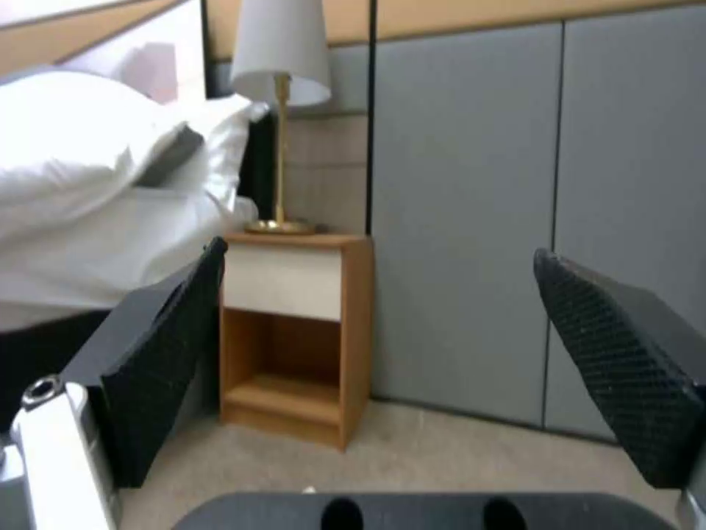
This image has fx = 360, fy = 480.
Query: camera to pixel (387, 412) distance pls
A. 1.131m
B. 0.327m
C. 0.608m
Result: A
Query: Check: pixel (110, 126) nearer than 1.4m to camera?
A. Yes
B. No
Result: A
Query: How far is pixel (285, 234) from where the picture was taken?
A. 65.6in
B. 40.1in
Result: B
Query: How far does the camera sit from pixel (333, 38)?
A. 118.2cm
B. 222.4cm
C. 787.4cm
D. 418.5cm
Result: A
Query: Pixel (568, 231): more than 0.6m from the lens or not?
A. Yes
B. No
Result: A
